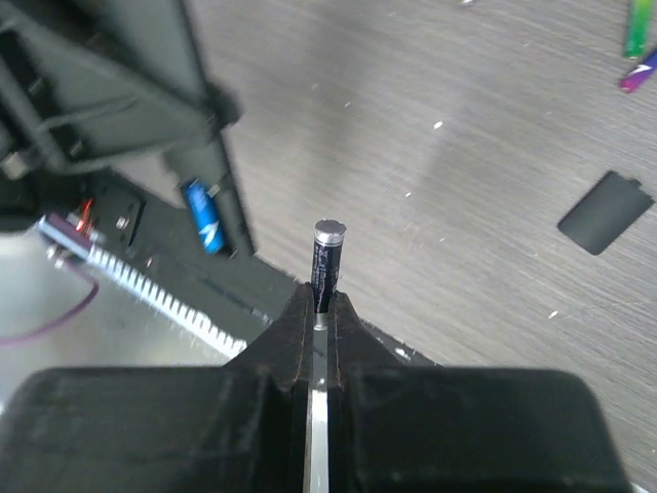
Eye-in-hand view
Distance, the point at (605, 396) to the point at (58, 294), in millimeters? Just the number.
629
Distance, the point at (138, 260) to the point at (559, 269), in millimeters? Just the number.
437
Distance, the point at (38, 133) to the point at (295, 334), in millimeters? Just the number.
168
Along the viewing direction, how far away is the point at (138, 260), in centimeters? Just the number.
47.0
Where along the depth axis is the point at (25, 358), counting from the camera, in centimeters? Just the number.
58.4
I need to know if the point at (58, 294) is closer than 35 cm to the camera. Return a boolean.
False
